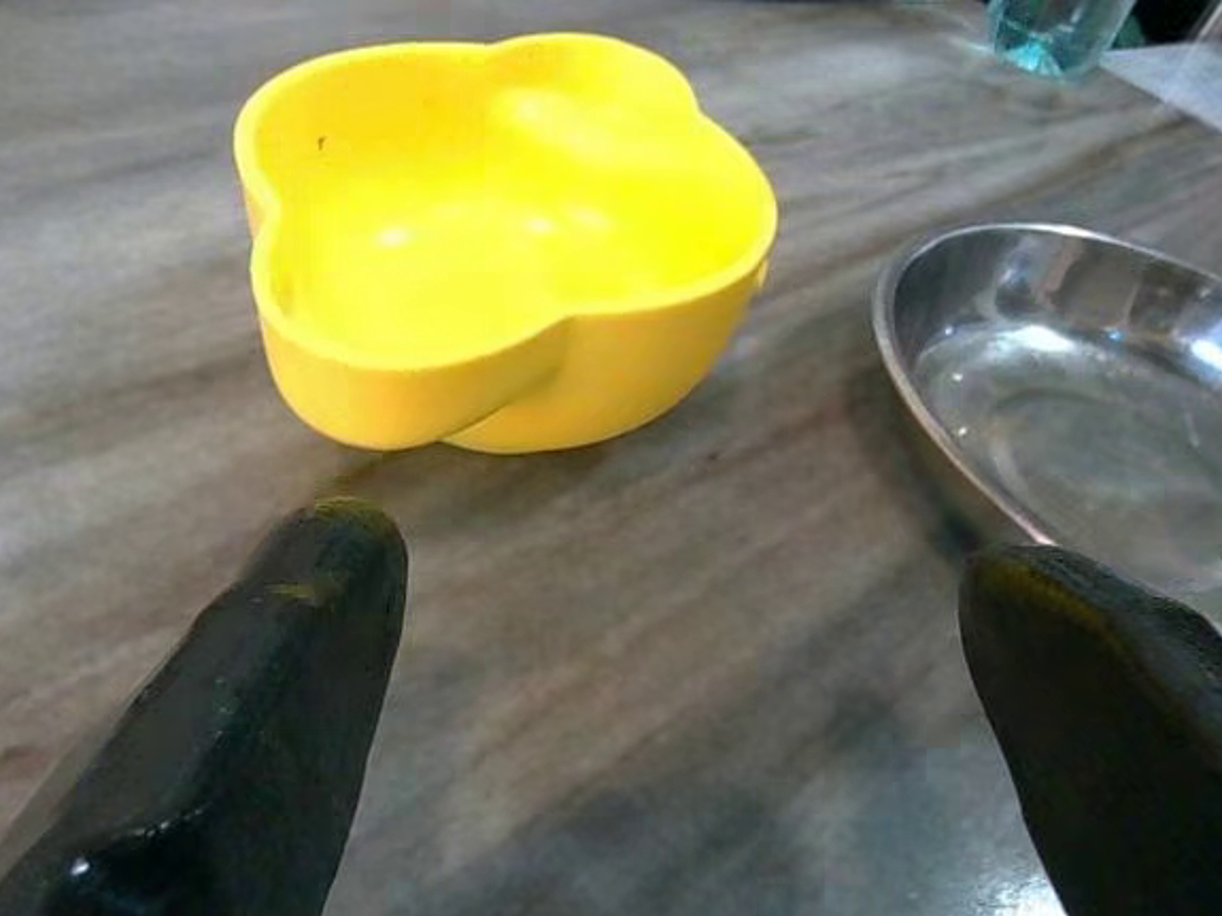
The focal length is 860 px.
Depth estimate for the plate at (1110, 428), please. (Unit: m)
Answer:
~0.232 meters.
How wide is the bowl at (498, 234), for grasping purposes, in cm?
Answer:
~9.6 centimeters.
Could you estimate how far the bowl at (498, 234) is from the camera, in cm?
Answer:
~21.6 centimeters.
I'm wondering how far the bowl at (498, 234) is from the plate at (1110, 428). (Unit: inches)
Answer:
~6.7 inches.
